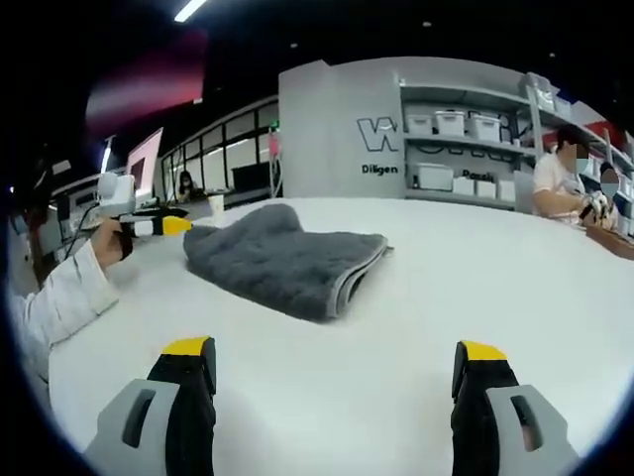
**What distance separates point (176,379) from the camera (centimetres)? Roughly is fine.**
around 6 centimeters

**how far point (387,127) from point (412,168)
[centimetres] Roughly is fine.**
around 61 centimeters

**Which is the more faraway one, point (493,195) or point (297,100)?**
point (297,100)

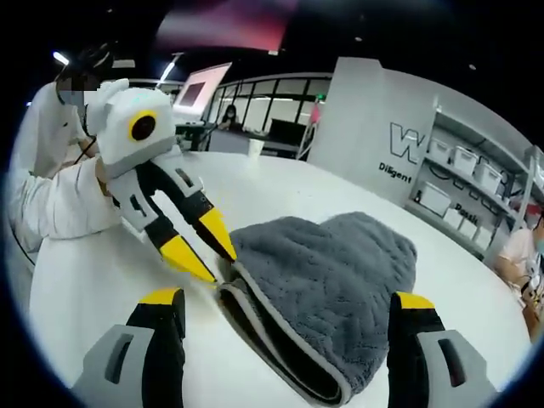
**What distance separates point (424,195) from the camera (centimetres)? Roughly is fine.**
around 160 centimeters

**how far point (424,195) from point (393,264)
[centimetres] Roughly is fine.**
around 203 centimeters

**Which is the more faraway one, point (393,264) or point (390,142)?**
point (390,142)

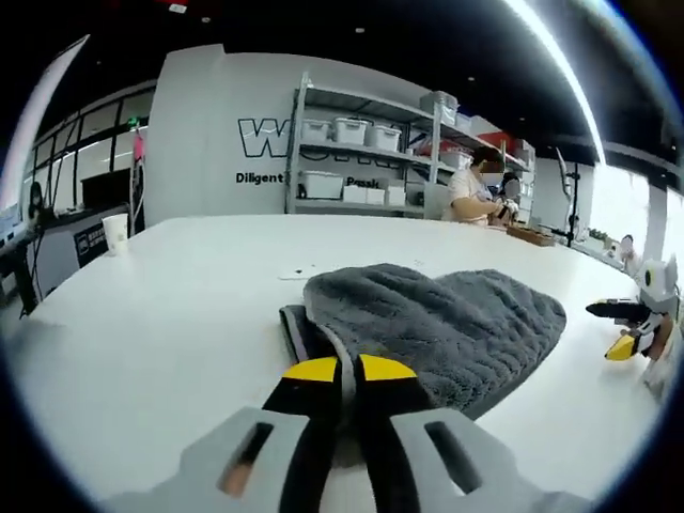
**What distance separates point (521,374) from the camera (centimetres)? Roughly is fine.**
around 13 centimeters

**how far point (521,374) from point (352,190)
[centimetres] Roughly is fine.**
around 224 centimeters

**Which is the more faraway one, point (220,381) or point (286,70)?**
point (286,70)

